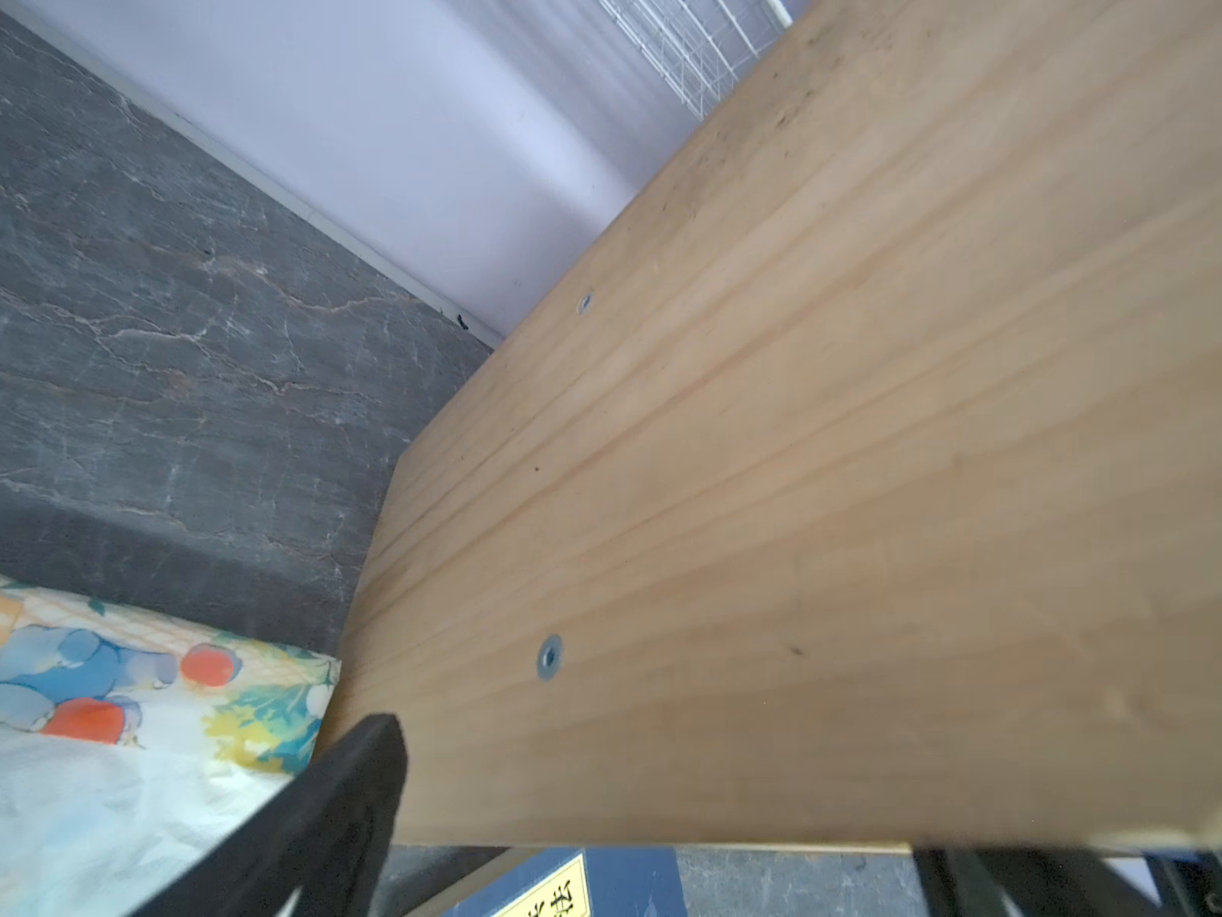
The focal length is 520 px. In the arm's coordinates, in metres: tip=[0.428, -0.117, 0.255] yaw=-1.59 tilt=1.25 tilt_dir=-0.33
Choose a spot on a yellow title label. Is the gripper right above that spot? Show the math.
Yellow title label: at (568, 880)
Going straight down, the gripper lands at: (631, 750)
Offset right in the image ≈ 0.155 m, after correcting for the viewing angle (in raw pixels, the point is left of the landing spot)
Offset up in the image ≈ -0.017 m
Image right, in the arm's axes = (cos(yaw), sin(yaw)) = (cos(-1.59), sin(-1.59)) = (-0.019, -1.000)
Image up, in the arm's axes = (-sin(yaw), cos(yaw)) = (1.000, -0.019)
Move = offset right * image right + offset up * image up = 0.155 * (-0.019, -1.000) + (-0.017) * (1.000, -0.019) = (-0.020, -0.155) m
Goal = tip + move = (0.428, -0.117) + (-0.020, -0.155) = (0.408, -0.272) m
Length of the move = sqrt((-0.020)^2 + (-0.155)^2) = 0.156 m
Lined up (within 0.02 m)? 0.156 >= 0.02, so no
